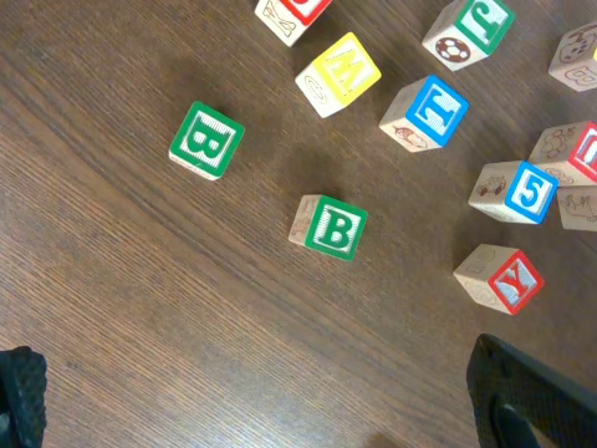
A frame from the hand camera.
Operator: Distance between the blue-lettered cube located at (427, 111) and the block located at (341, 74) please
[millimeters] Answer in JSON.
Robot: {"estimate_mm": 54}
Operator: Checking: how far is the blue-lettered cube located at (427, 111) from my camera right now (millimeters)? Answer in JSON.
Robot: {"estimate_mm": 225}
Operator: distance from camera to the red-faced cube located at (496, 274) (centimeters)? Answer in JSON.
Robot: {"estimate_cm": 24}
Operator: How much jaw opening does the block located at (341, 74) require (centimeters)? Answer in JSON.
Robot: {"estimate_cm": 4}
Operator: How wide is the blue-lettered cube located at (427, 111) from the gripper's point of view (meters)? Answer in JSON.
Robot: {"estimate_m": 0.04}
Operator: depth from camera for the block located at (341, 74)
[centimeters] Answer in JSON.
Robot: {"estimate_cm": 22}
